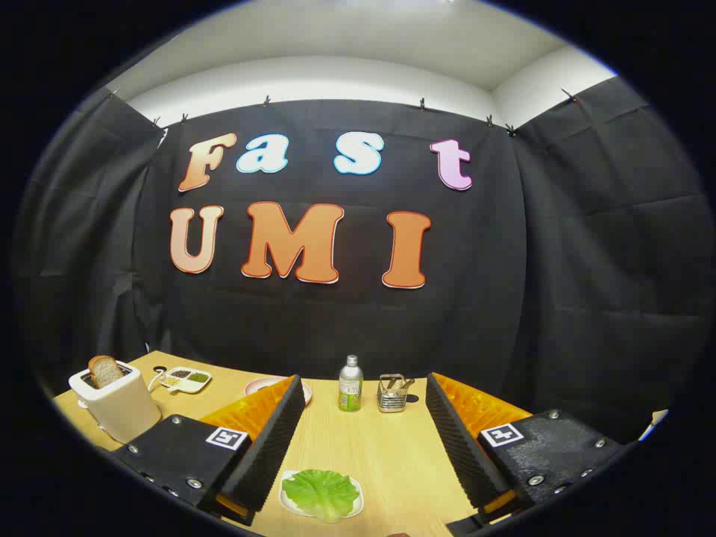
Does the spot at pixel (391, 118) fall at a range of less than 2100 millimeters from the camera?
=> Yes.
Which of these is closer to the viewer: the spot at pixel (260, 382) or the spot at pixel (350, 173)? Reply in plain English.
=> Between the spot at pixel (260, 382) and the spot at pixel (350, 173), the one that comes first in depth is the spot at pixel (260, 382).
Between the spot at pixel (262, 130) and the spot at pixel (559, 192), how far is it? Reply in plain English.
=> From the spot at pixel (559, 192) to the spot at pixel (262, 130) it is 1321 millimeters.
